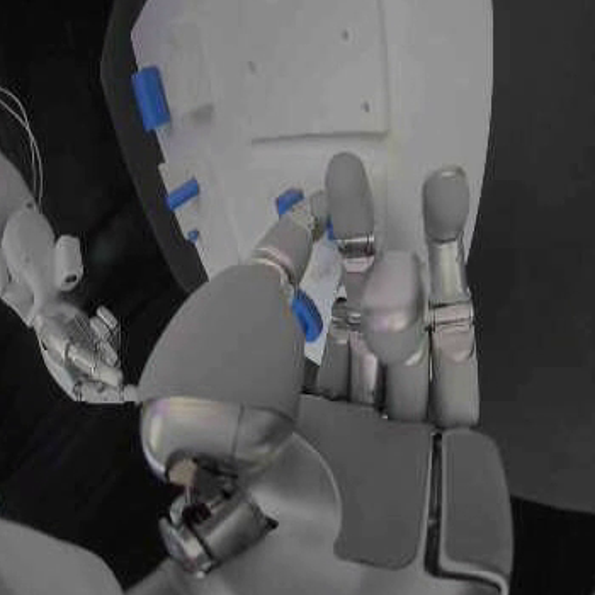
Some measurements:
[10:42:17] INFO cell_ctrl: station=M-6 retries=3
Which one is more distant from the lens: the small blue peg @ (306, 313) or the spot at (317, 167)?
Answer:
The small blue peg @ (306, 313)
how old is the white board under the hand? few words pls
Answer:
Can't tell from a photo.
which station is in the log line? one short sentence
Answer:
The station is M-6.
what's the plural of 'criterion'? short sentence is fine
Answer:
The plural of 'criterion' is 'criteria'.
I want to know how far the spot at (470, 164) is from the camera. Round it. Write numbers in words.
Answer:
Eight centimetres
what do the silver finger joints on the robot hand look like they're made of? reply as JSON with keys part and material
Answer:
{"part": "finger joints", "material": "metal"}
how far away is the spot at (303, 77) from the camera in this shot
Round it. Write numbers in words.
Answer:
Eleven centimetres
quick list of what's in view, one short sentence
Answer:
A grey robotic hand, a second, pale robot hand on the left, a white board and several blue pieces.
